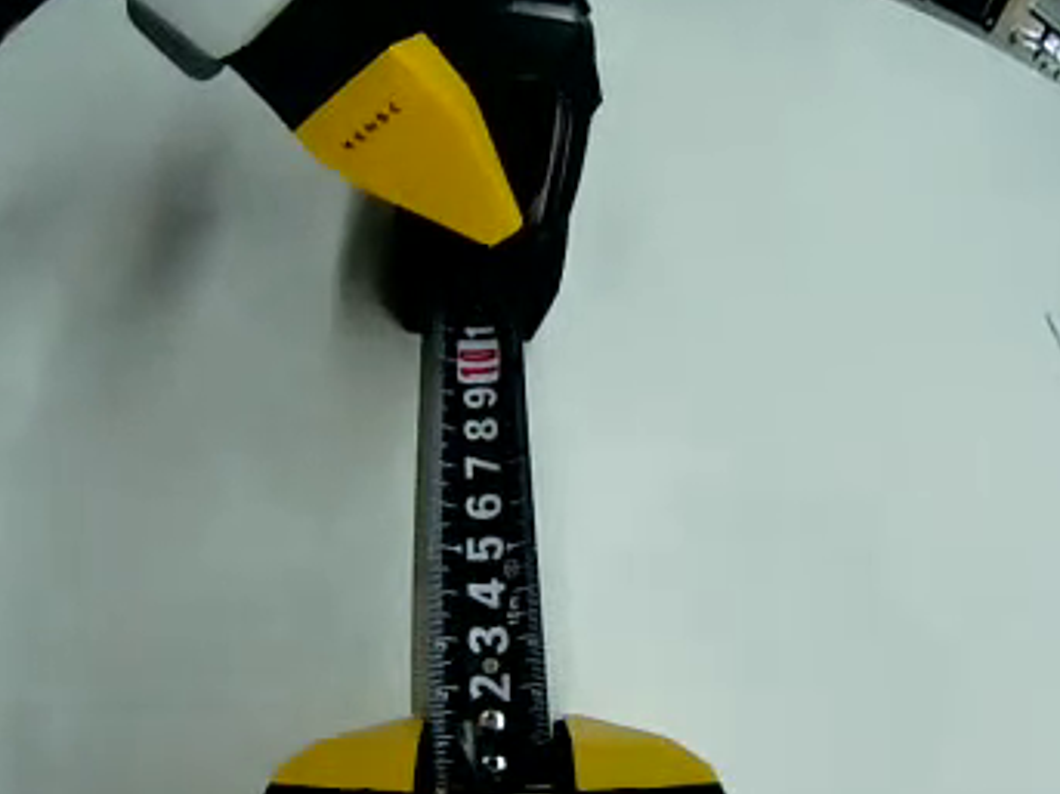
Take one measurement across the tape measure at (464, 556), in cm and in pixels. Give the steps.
Actual size ≈ 2.3 cm
Edges: (421, 559), (536, 552)
Size in pixels = √((536 - 421)² + (559 - 552)²) = 115 px
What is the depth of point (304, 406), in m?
0.163
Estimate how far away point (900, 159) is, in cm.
27.9
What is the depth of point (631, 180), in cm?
22.7
